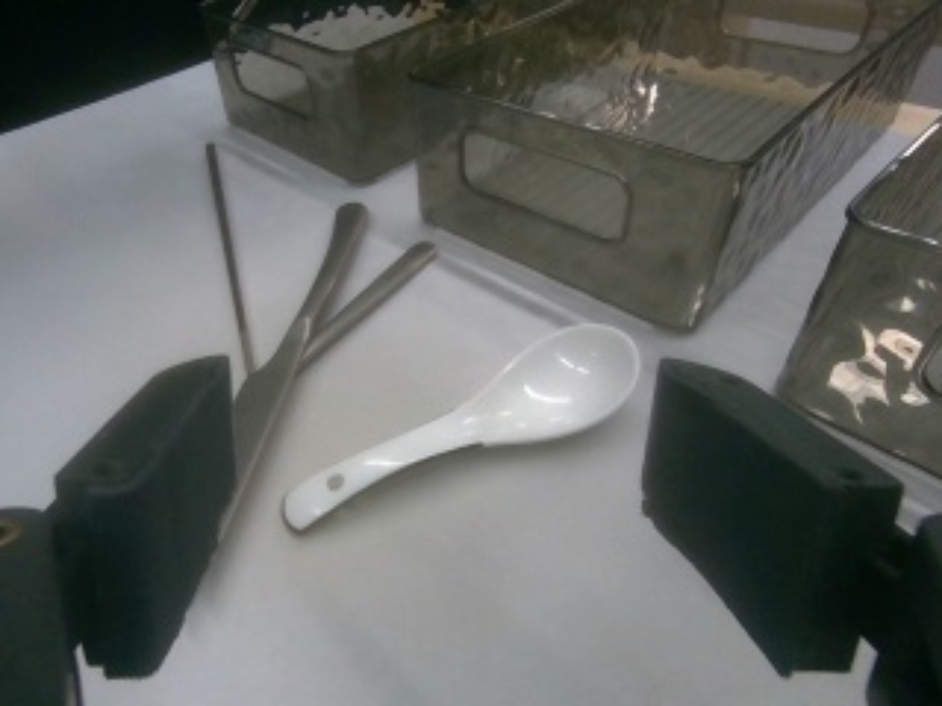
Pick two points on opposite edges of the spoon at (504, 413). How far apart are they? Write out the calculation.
Real size ≈ 13.6 cm
Opposite edges: (287, 522), (634, 349)
Size in pixels = √((634 - 287)² + (522 - 349)²) = 388 px
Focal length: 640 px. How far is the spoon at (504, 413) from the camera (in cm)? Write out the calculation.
Depth = focal length · real size / size in pixels = 640 · 13.6 / 388 = 22.4 cm
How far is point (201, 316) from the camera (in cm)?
29.9
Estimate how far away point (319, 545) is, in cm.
20.7
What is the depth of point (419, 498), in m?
0.217
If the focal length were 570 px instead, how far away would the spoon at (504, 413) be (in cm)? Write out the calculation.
Depth = focal length · real size / size in pixels = 570 · 13.6 / 388 = 20.0 cm
